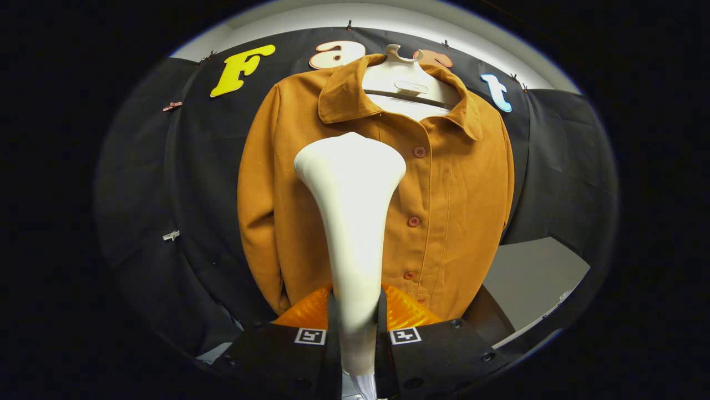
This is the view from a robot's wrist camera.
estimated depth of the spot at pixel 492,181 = 215 millimetres
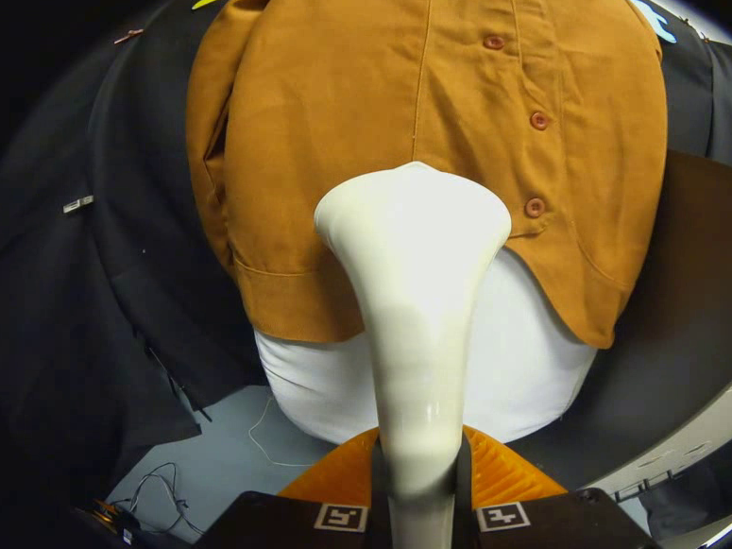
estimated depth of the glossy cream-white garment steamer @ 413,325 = 107 millimetres
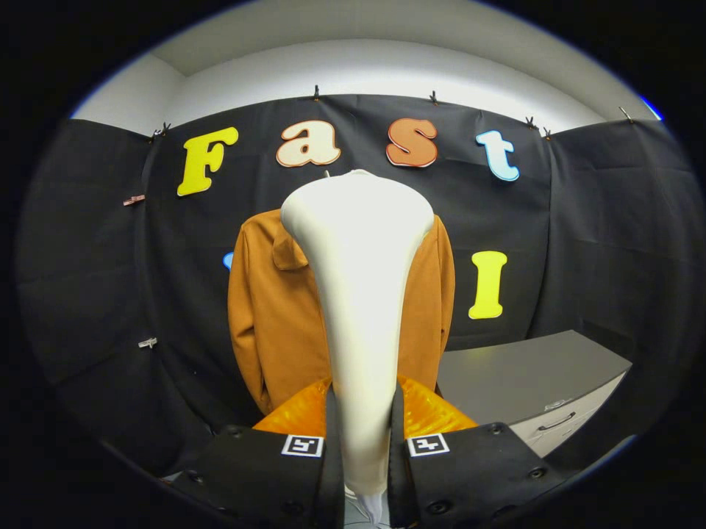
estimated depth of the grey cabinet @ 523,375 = 360 millimetres
